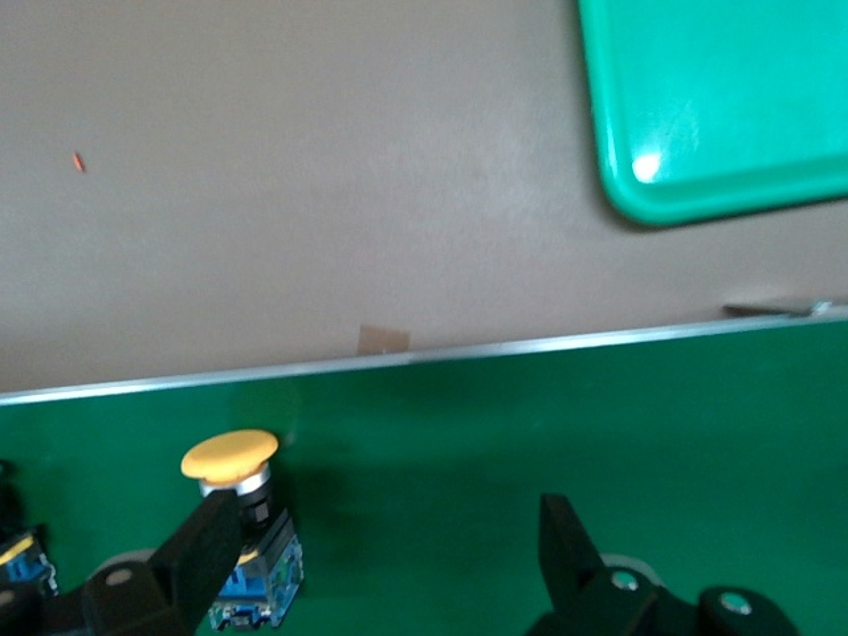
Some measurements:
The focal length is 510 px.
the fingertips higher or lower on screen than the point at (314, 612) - Higher.
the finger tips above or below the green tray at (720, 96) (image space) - Below.
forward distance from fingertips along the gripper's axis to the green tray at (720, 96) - 120 millimeters.
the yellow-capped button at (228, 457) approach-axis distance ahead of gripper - 49 millimeters.
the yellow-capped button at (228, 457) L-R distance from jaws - Left: 71 millimeters.
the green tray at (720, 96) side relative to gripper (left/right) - Right.
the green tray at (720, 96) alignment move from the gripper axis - Right: 165 millimeters and up: 164 millimeters.
